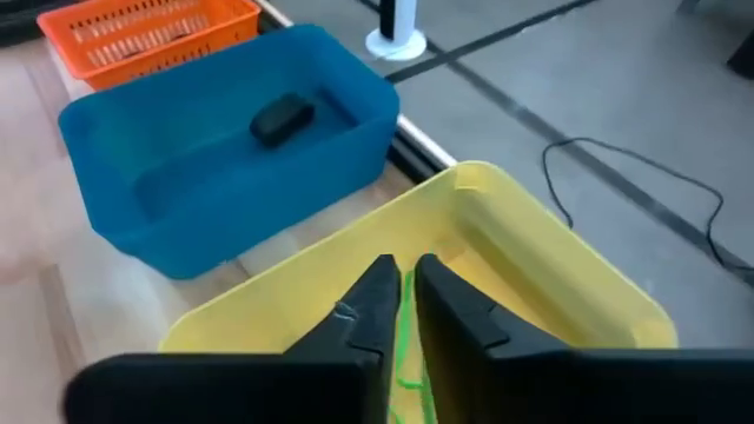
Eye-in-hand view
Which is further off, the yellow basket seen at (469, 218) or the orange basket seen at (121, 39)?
It's the orange basket.

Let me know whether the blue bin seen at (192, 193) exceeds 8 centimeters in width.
Yes

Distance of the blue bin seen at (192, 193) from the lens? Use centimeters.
It's 27.9 centimeters away.

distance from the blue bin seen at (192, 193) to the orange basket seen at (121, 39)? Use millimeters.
Straight line: 197 millimeters.

